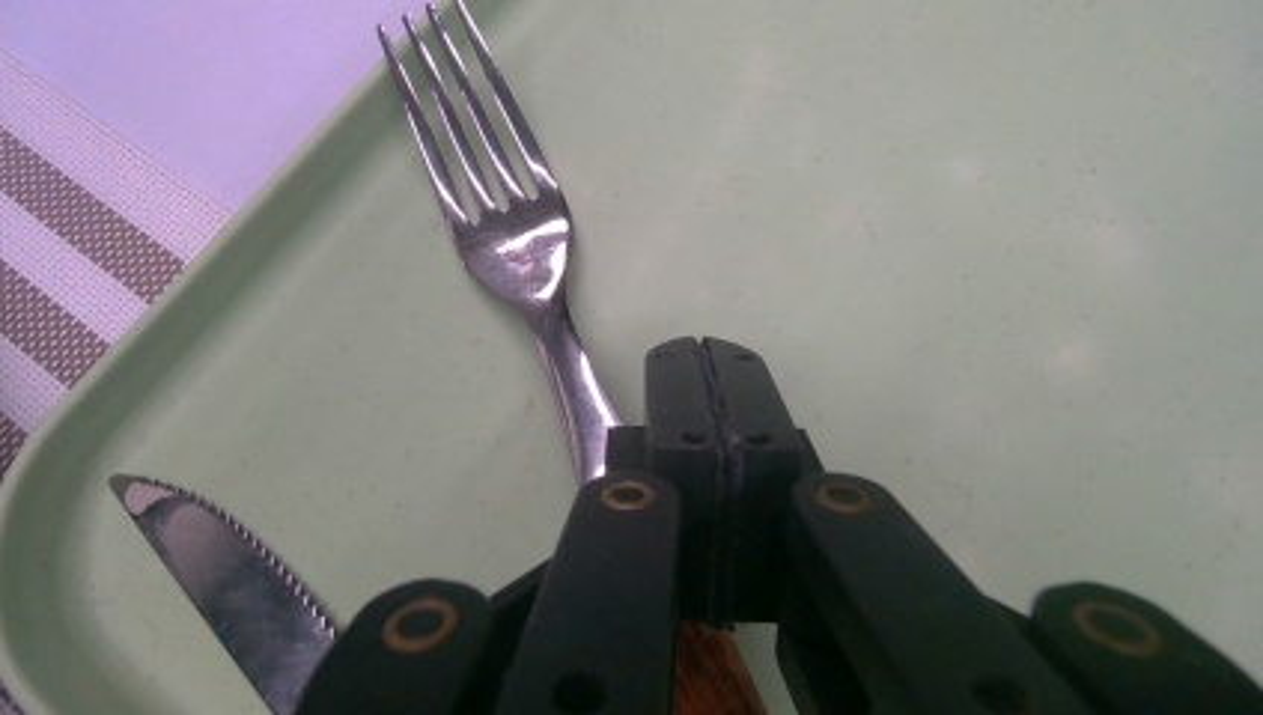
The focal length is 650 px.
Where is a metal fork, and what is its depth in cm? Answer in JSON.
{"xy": [510, 224], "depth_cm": 13.4}
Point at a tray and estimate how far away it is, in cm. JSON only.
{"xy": [910, 192], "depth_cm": 13.4}
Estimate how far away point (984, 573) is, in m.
0.112
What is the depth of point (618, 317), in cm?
12.8
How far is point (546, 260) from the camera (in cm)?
13.1
